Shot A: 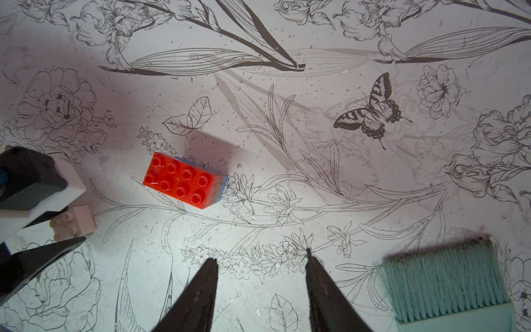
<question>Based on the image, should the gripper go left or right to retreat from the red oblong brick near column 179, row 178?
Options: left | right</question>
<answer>right</answer>
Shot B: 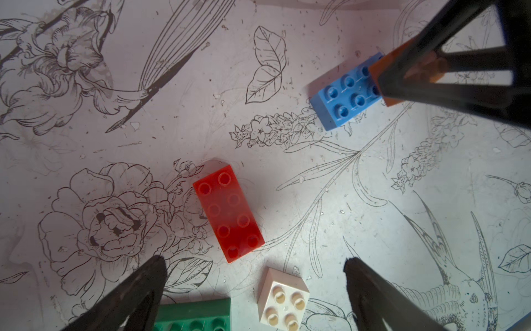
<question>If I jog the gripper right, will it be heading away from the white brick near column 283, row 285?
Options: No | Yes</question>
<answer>No</answer>
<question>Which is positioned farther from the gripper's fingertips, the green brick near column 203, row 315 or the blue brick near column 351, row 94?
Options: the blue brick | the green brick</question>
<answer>the blue brick</answer>
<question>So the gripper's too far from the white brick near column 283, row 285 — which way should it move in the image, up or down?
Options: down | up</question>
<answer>down</answer>
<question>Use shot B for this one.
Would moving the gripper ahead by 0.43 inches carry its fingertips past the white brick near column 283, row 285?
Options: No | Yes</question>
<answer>No</answer>
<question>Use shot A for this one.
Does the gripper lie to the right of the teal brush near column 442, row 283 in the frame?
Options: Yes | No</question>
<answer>No</answer>
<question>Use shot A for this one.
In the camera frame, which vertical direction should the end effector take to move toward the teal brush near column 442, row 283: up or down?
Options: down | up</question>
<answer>down</answer>
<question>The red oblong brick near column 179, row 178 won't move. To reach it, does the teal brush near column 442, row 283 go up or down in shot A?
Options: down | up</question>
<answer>up</answer>
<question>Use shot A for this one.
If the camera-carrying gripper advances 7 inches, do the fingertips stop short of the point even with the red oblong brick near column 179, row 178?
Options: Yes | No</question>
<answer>No</answer>
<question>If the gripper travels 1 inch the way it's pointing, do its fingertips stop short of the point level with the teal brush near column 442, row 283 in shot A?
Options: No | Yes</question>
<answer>Yes</answer>
